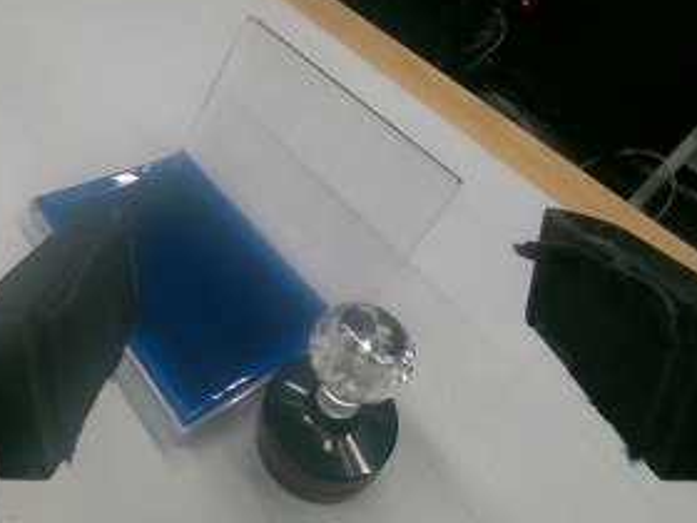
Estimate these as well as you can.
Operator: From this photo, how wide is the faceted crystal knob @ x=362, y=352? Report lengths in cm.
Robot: 3.2 cm
